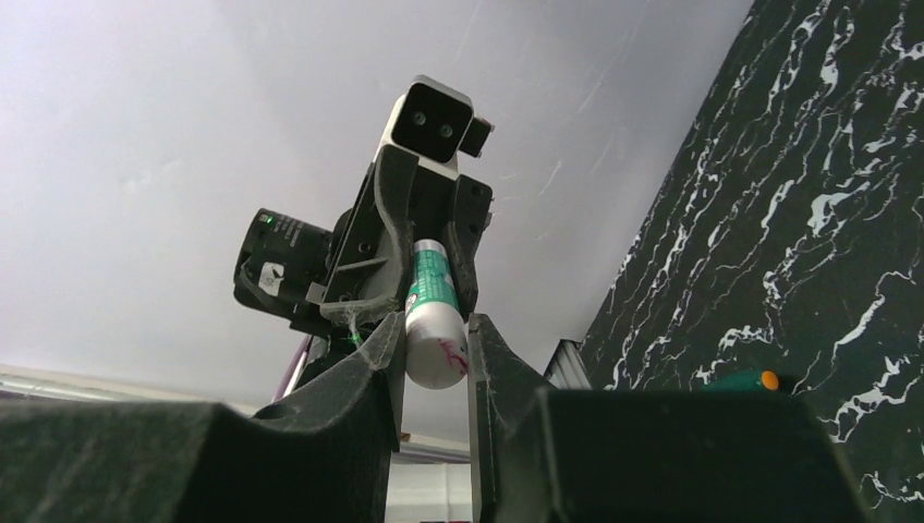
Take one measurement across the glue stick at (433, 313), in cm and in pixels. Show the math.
Real size ≈ 1.8 cm
Edges: (405, 314), (458, 313)
Size in the image = √((458 - 405)² + (314 - 313)²) = 53 px
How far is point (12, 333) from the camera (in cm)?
74.3
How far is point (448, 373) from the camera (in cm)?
13.9
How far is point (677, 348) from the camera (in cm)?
55.8
